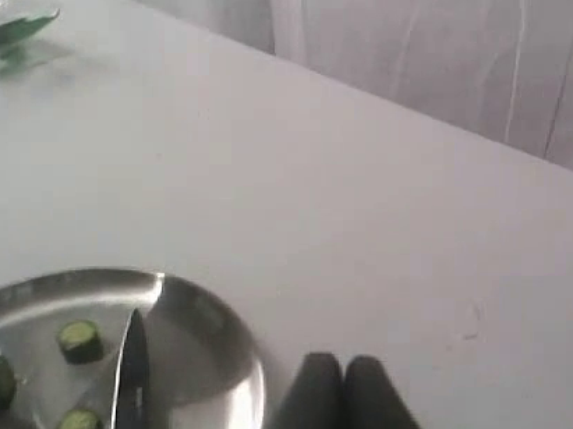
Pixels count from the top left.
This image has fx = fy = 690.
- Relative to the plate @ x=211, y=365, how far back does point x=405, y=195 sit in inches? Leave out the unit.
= 5.8
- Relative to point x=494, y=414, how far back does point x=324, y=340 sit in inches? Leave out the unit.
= 2.6
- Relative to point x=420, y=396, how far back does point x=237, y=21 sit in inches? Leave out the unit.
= 20.3
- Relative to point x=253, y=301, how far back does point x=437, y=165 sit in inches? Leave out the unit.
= 4.9
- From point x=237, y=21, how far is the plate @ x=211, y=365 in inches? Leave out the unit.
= 23.8
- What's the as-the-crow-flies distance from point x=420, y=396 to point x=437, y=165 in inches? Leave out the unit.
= 10.9
